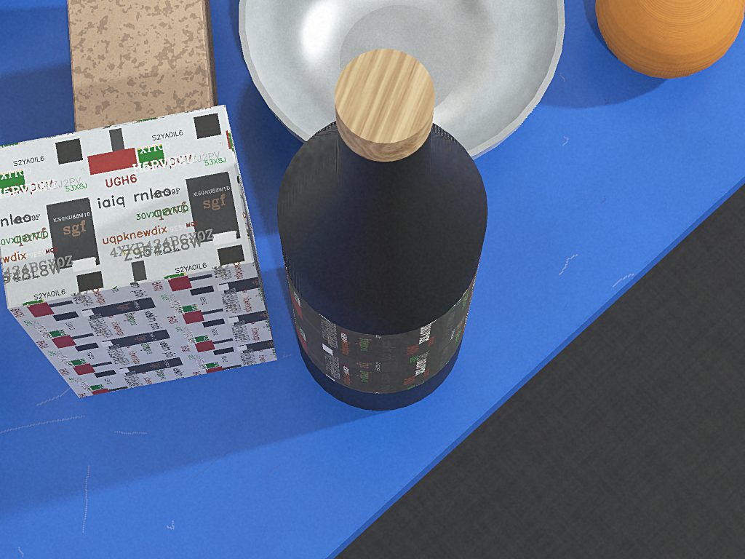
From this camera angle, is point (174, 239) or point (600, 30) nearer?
point (174, 239)

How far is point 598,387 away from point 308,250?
878 mm

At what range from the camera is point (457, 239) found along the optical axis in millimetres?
629

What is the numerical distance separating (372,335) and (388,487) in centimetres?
15.3

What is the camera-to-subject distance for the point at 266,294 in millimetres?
833

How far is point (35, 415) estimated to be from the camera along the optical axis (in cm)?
81.8

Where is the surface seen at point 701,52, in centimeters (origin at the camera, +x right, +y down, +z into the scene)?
(14.9, -10.3, 81.6)

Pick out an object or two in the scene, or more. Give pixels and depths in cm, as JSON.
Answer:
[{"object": "box", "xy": [134, 252], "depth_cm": 66.3}]

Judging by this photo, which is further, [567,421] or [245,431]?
[567,421]

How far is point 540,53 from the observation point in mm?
825

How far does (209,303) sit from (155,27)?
0.15 metres

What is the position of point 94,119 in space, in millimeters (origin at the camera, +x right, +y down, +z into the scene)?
(-120, -69, 780)

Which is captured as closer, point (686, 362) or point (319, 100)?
point (319, 100)

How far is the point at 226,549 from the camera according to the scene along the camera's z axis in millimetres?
802

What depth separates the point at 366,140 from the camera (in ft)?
1.75

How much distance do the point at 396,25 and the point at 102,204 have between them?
0.24 m

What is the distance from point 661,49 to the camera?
81.3cm

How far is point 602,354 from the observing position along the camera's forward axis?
1.49 meters
